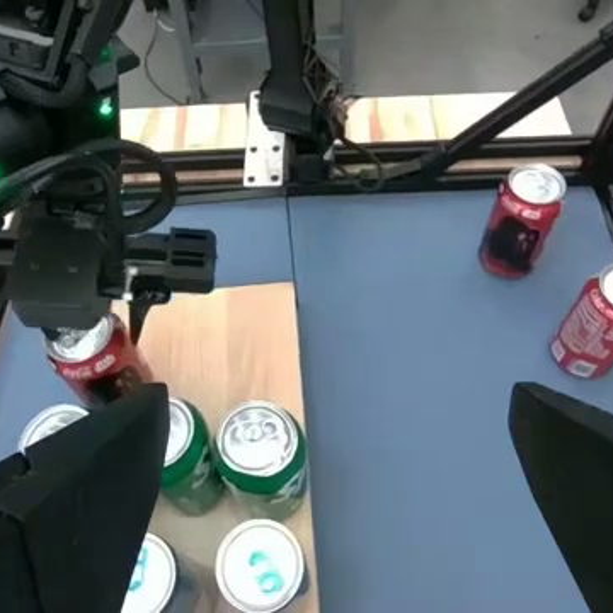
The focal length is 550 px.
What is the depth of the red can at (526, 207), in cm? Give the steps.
True size ≈ 12.5 cm
Endpoints: (505, 276), (541, 164)
Size in pixels = √((541 − 505)² + (276 − 164)²) = 118 px
Distance from the camera = focal length × true size ÷ size in pixels = 550 × 12.5 ÷ 118 = 58.3 cm
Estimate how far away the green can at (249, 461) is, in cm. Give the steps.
True size ≈ 6.0 cm
Endpoints: (216, 463), (305, 458)
Size in pixels = √((305 − 216)² + (463 − 458)²) = 89 px
Distance from the camera = focal length × true size ÷ size in pixels = 550 × 6.0 ÷ 89 = 37.1 cm
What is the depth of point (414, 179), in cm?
70.1
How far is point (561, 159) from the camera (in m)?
0.709
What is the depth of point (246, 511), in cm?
46.3
